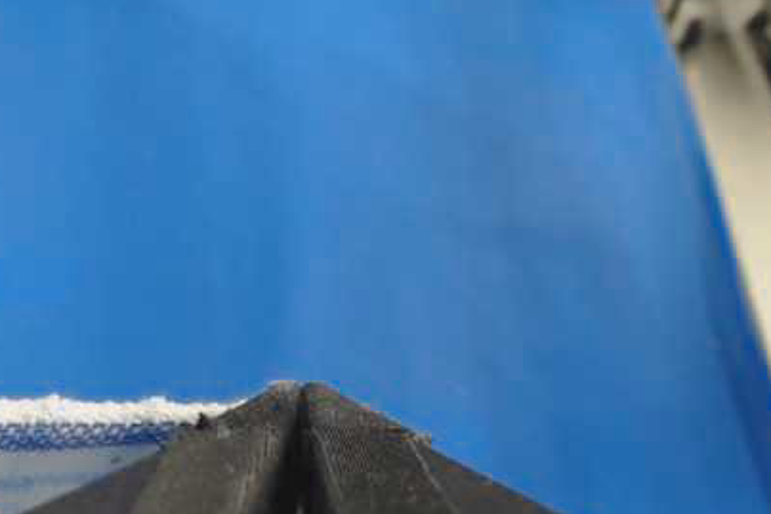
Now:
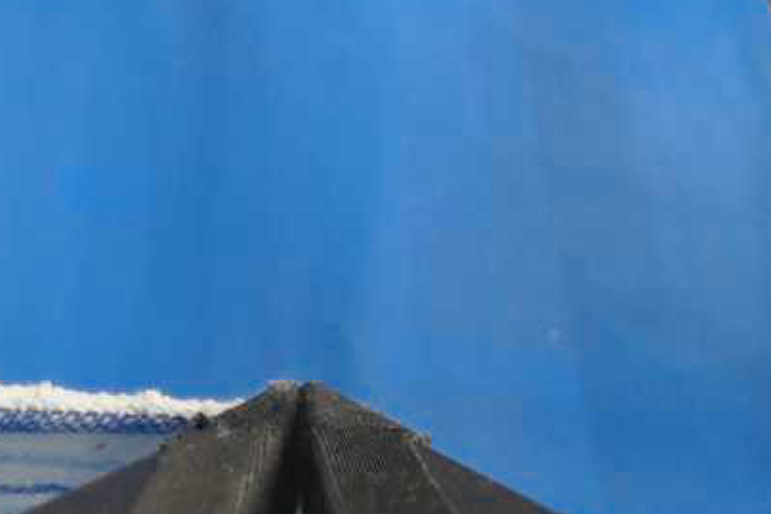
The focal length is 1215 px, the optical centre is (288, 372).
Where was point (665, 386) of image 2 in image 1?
[572, 436]
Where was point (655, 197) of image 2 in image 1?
[562, 245]
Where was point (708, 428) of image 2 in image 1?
[615, 475]
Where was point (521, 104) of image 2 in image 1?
[428, 160]
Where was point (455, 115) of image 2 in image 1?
[362, 176]
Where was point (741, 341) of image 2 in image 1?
[648, 384]
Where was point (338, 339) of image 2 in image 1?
hidden
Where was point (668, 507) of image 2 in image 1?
out of view
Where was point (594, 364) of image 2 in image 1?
[502, 418]
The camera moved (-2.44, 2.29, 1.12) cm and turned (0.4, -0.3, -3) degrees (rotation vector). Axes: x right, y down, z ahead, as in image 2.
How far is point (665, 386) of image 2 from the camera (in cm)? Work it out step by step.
Same point in image 1: (572, 436)
Lens distortion: small
Corrected for the turn = (572, 436) rotated by (-0.4, 0.3, 3) degrees = (575, 460)
Disparity in x = 575 - 665 = -90 px
Pixels from centre = 575 - 288 = 287 px
Depth = (focal length * move right - pixels from centre * move ahead) / disparity = (1215 * (-2.44) - 287 * 1.12) / (-90) = (-2964.6 - 321.44) / (-90) = -3286.04 / (-90) = 36.5 cm
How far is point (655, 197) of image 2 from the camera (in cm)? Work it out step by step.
Same point in image 1: (562, 245)
Lens distortion: small
Corrected for the turn = (562, 245) rotated by (-0.4, 0.3, 3) degrees = (575, 268)
Disparity in x = 575 - 655 = -80 px
Pixels from centre = 575 - 288 = 287 px
Depth = (focal length * move right - pixels from centre * move ahead) / disparity = (1215 * (-2.44) - 287 * 1.12) / (-80) = (-2964.6 - 321.44) / (-80) = -3286.04 / (-80) = 41.1 cm
